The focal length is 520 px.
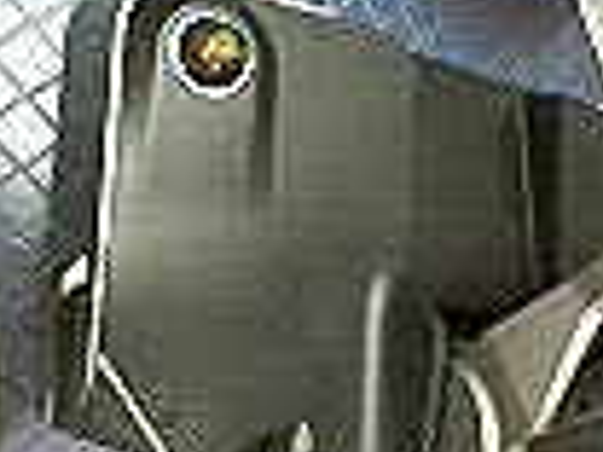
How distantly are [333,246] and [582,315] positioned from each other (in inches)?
6.84

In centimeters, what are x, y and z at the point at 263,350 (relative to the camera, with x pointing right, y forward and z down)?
(-2.4, 35.1, 8.4)

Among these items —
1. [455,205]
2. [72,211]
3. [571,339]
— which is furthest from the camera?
[455,205]

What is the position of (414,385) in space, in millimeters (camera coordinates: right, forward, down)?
(83, 369, 117)

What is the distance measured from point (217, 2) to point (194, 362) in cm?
23.0

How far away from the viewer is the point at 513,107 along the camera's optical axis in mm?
537

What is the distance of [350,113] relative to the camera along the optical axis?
39.4cm

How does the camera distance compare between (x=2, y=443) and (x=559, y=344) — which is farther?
(x=2, y=443)

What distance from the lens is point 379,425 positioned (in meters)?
0.379

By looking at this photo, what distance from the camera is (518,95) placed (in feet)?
1.784

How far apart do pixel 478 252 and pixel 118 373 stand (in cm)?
32.8

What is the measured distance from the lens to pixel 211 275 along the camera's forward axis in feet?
1.111

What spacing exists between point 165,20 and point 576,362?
33.0cm

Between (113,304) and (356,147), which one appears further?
(356,147)

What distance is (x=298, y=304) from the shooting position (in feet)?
1.196

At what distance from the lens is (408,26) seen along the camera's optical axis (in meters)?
0.746

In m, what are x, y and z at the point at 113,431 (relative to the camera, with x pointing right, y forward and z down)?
(-0.113, 0.325, 0.125)

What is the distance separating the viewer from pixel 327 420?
0.367 m

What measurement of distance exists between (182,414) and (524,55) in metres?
0.800

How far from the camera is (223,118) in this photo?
345 millimetres

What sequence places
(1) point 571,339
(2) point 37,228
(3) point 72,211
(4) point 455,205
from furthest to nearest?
(2) point 37,228
(4) point 455,205
(3) point 72,211
(1) point 571,339

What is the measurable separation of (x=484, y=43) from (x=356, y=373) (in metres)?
0.638
